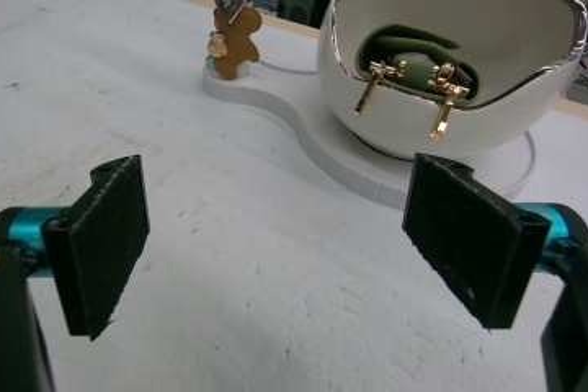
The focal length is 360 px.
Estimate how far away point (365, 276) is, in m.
0.178
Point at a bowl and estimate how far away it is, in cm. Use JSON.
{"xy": [466, 115], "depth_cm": 16.9}
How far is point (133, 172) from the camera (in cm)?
10.2
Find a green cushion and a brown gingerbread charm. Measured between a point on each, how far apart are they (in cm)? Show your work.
Green cushion: pixel (414, 66), depth ≈ 17.6 cm
Brown gingerbread charm: pixel (234, 41), depth ≈ 26.8 cm
Difference across the image ≈ 10.6 cm
Depth difference = 26.8 − 17.6 = 9.2 cm
Distance = √(difference across the image² + depth difference²) = √(10.6² + 9.2²) = 14.0 cm
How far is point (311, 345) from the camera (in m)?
0.153
